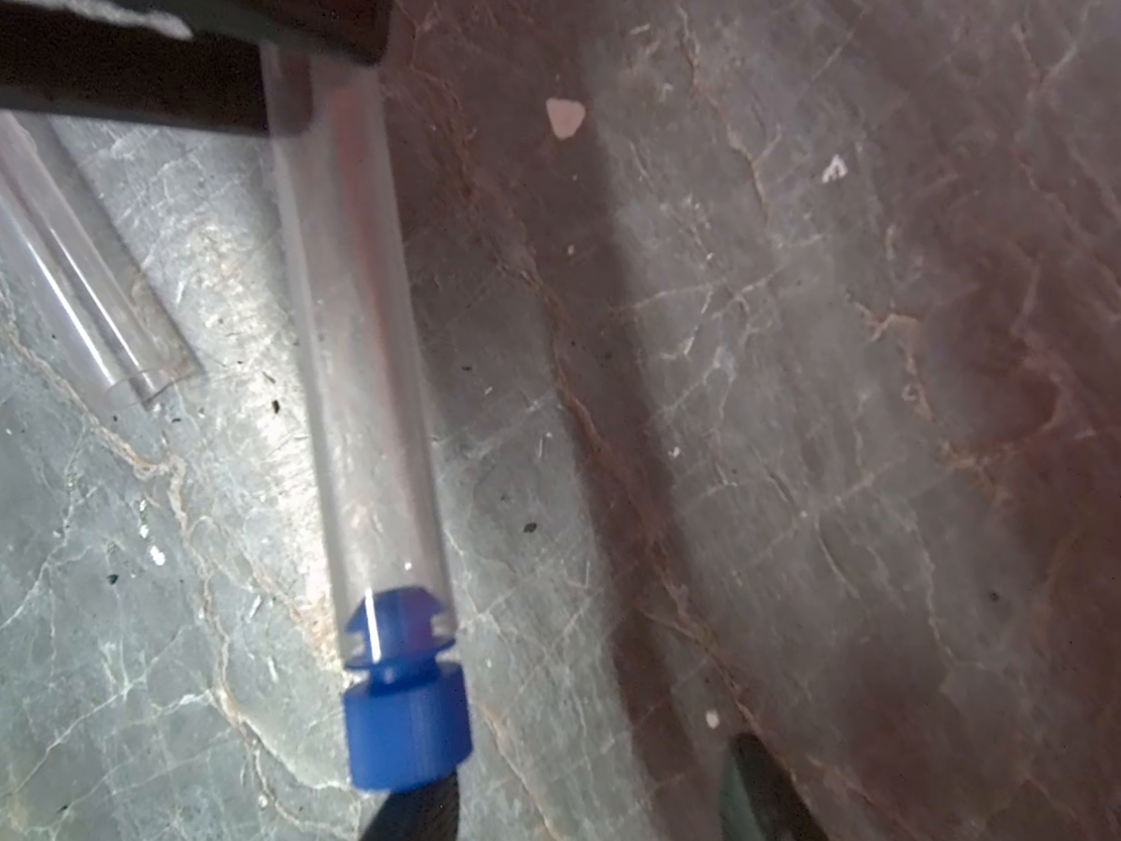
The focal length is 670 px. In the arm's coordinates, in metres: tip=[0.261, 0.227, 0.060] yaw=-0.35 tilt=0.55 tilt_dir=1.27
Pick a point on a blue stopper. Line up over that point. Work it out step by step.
Blue stopper: pixel (406, 728)
Spot straight below the gripper: (592, 683)
Offset right in the picture ≈ -0.022 m
Offset up in the picture ≈ 0.013 m (measured in the arm's xy plane; from this camera angle, the point appears below the landing spot)
Picture right, in the arm's axes = (cos(yaw), sin(yaw)) = (cos(-0.35), sin(-0.35)) = (0.939, -0.343)
Picture up, in the arm's axes = (-sin(yaw), cos(yaw)) = (0.343, 0.939)
Move = offset right × picture right + offset up × picture up = -0.022 × (0.939, -0.343) + 0.013 × (0.343, 0.939) = (-0.016, 0.020) m
Goal = tip + move = (0.261, 0.227) + (-0.016, 0.020) = (0.245, 0.247) m
Distance to move = √((-0.016)² + 0.020²) = 0.026 m
Already lined up (within 0.02 m)? 0.026 ≥ 0.02, so no
